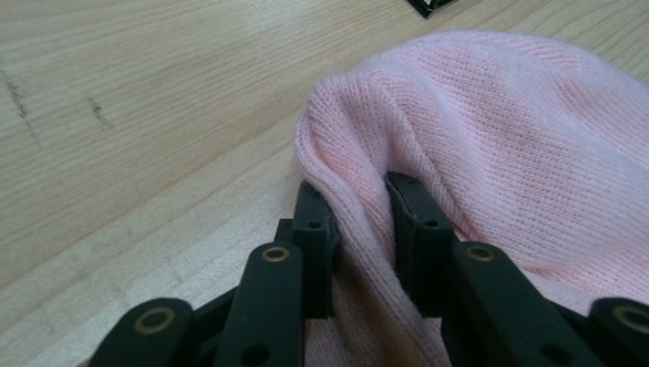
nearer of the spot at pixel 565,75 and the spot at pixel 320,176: The spot at pixel 320,176
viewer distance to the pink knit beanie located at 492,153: 10.1 cm
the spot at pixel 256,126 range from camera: 13.1 cm
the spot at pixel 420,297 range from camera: 8.0 cm
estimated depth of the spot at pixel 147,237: 11.1 cm
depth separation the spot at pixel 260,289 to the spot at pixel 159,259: 4.9 cm
